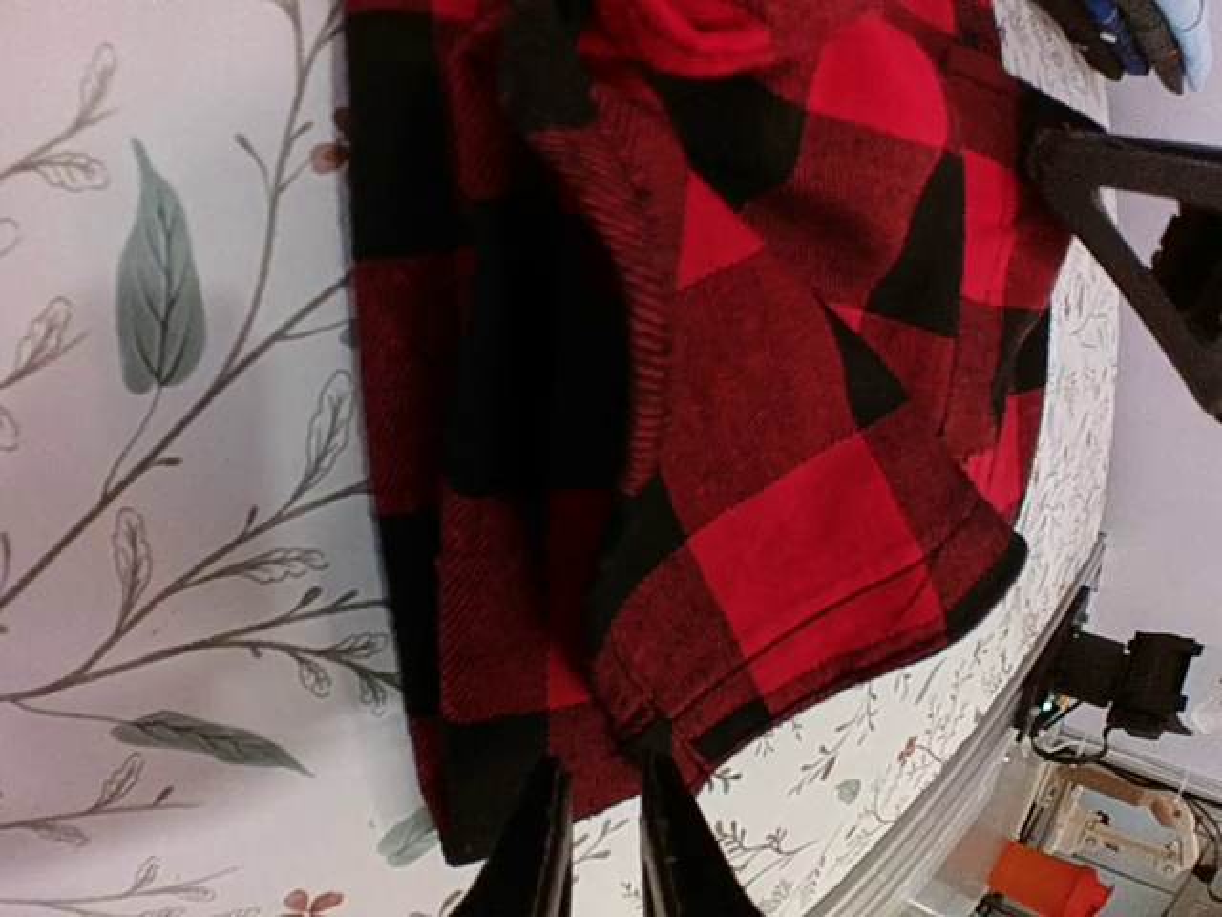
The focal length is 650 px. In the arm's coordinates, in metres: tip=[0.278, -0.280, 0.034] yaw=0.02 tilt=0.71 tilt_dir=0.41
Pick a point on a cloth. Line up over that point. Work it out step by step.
Cloth: pixel (760, 386)
Spot straight below the gripper: (553, 736)
Error right in the picture ≈ 0.034 m
Error up in the picture ≈ 0.058 m
Picture right, in the arm's axes = (cos(yaw), sin(yaw)) = (cos(0.02), sin(0.02)) = (1.000, 0.020)
Picture up, in the arm's axes = (-sin(yaw), cos(yaw)) = (-0.020, 1.000)
Move = error right · picture right + error up · picture up = 0.034 · (1.000, 0.020) + 0.058 · (-0.020, 1.000) = (0.033, 0.059) m
Target = tip + move = (0.278, -0.280) + (0.033, 0.059) = (0.311, -0.221) m
Length of the move = √(0.033² + 0.059²) = 0.068 m
Already lined up (within 0.02 m)? 0.068 ≥ 0.02, so no
